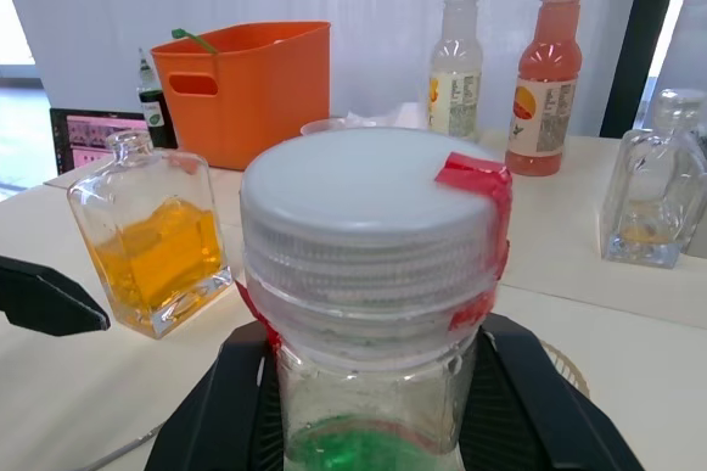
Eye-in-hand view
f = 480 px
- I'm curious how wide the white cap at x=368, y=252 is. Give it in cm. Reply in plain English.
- Somewhere near 3.3 cm.
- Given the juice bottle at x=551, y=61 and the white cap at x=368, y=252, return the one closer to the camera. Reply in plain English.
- The white cap sits closer.
